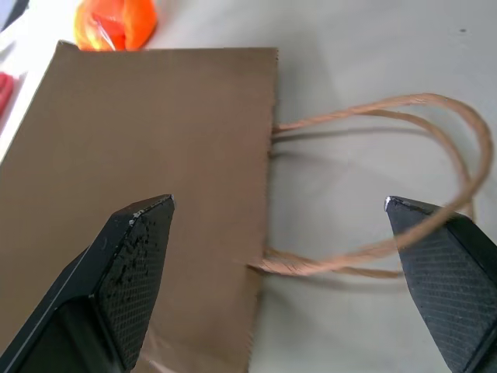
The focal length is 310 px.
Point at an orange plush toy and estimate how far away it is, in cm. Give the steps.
Location: (107, 25)
Edges: (74, 25), (155, 25)
Size in the image = 155 - 74 = 81 px
Real size ≈ 8.3 cm
Depth = focal length × real size / size in the image = 310 × 8.3 / 81 = 31.8 cm
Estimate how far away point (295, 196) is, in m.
0.15
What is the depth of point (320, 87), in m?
0.17
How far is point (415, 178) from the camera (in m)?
0.13
